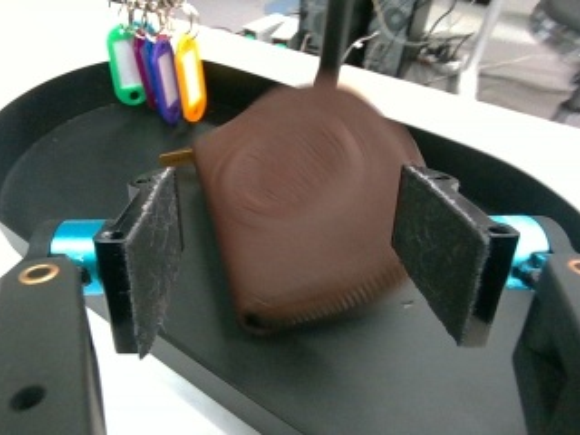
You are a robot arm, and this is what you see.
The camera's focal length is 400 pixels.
> Out of the surface at [479, 292] and the surface at [167, 363], which one is the farther away?
Depth comparison of the surface at [479, 292] and the surface at [167, 363]: the farther is the surface at [167, 363].
> Compute the depth of the surface at [318, 414] in camera coordinates. In cm, please.
The photo places the surface at [318, 414] at a depth of 13.3 centimetres.
> Which is closer to the camera if you compare the surface at [265, 225] and the surface at [459, 174]?
Between the surface at [265, 225] and the surface at [459, 174], the one closer to the camera is the surface at [265, 225].
